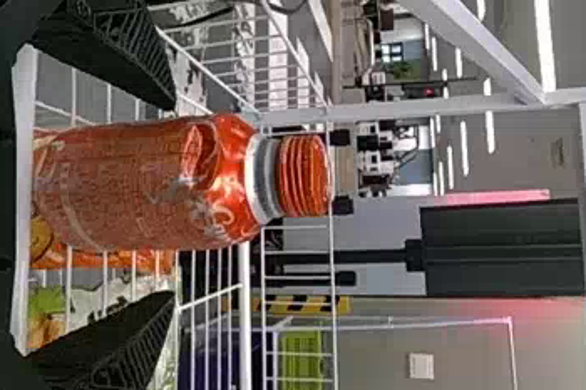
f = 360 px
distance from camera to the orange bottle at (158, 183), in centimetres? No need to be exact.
15 cm

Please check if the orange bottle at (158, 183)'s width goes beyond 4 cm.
yep

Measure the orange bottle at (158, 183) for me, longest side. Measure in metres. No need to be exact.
0.14 m

